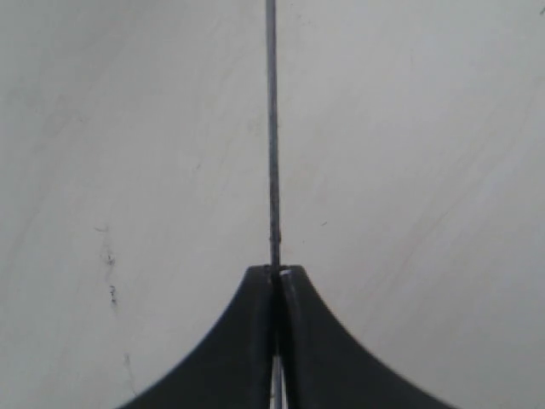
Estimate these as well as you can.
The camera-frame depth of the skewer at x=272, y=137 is 9.4in.
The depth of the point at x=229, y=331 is 3.2in.
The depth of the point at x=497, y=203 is 9.1in.
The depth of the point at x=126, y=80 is 9.6in.
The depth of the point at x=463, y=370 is 10.1in.
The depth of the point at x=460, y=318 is 9.8in.
